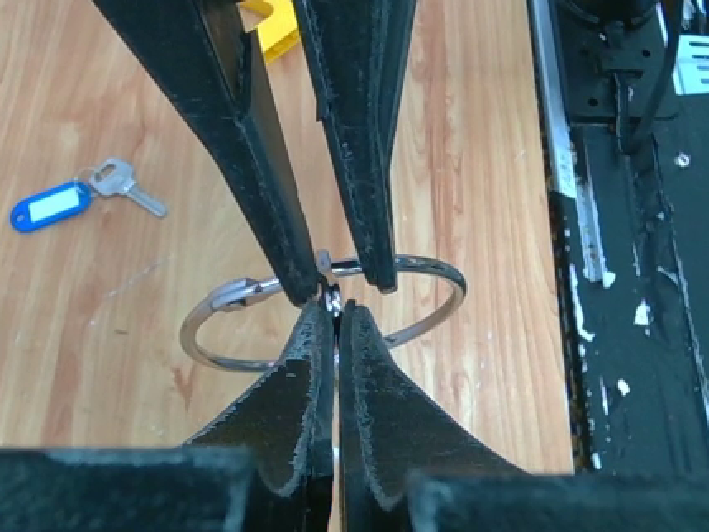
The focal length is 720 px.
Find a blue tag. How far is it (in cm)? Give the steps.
Pixel: (61, 202)
Edge pixels: (12, 221), (89, 192)
Apparent size = sqrt((89 - 12)^2 + (221 - 192)^2) = 82 px
Actual size ≈ 4.8 cm
Depth = focal length * actual size / apparent size = 720 * 4.8 / 82 = 42.1 cm
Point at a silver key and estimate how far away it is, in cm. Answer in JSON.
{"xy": [111, 179], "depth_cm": 42.6}
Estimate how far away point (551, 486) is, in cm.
3.4
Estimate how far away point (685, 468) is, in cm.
36.2
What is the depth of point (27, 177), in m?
0.431
